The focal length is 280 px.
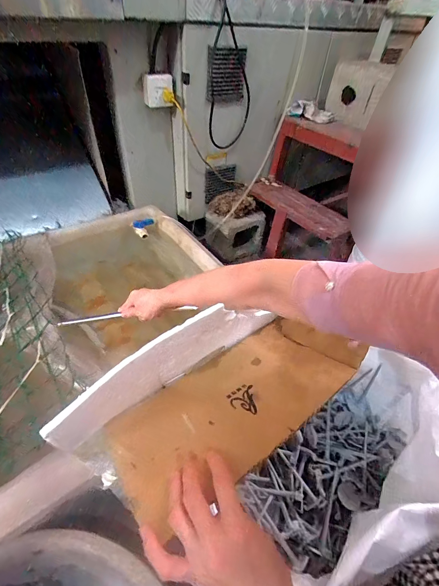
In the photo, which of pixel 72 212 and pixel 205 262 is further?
pixel 72 212

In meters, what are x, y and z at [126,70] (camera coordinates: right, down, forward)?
(-0.293, -0.694, 0.889)

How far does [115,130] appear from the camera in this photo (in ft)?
3.40

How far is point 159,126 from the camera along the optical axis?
3.419ft

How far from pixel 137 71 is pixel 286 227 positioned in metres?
0.78

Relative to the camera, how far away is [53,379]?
616 millimetres

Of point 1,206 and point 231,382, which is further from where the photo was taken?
point 1,206

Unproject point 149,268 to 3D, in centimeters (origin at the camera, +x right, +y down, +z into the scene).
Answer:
(-26.5, -9.2, 108.2)

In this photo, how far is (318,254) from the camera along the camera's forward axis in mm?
1399

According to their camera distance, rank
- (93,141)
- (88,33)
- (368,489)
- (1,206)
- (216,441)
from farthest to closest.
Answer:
(93,141), (1,206), (88,33), (368,489), (216,441)

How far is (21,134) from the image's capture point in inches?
38.06

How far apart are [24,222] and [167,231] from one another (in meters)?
0.47

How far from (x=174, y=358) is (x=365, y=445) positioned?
1.252 feet

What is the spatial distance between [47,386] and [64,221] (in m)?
0.63

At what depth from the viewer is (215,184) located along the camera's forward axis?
119.8cm

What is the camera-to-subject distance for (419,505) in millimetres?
342

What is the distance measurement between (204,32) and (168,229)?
61.6 cm

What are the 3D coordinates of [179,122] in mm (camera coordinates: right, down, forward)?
(-145, -614, 1022)

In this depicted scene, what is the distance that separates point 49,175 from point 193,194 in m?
0.54

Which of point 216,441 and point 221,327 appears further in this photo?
point 221,327

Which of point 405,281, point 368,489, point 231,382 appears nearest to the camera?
point 405,281

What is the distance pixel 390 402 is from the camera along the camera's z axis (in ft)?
1.77

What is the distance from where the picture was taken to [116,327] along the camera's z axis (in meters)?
0.86
